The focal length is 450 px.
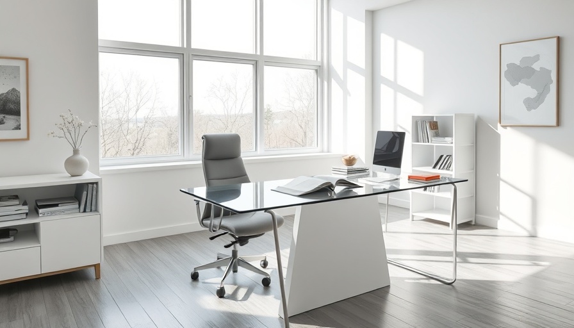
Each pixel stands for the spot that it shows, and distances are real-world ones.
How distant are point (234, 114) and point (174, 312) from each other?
3241mm

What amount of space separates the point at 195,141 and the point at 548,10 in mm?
3982

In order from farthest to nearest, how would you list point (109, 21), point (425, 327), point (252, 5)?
point (252, 5) > point (109, 21) > point (425, 327)

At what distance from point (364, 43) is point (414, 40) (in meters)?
0.73

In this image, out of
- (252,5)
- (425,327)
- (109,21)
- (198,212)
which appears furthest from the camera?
(252,5)

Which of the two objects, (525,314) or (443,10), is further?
(443,10)

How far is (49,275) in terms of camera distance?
135 inches

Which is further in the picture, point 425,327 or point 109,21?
point 109,21

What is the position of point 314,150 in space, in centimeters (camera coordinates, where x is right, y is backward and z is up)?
(41, -663, 19)

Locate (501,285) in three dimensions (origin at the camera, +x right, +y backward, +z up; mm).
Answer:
(1584, -3361, -897)

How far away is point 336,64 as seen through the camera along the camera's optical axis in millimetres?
6535

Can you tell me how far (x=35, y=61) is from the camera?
3855 mm

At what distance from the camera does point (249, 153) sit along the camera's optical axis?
592cm

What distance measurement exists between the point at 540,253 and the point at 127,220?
13.0 feet

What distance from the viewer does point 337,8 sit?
6.46 meters

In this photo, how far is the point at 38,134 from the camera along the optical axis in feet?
12.8

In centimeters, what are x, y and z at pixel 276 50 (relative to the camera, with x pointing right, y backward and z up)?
(-14, -616, 153)

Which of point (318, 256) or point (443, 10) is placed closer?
point (318, 256)

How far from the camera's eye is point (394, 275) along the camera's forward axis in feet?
11.8

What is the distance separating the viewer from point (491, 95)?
5.03 metres

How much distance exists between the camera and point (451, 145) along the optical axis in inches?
198

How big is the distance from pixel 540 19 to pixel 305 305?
3.76m

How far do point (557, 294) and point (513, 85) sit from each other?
95.0 inches
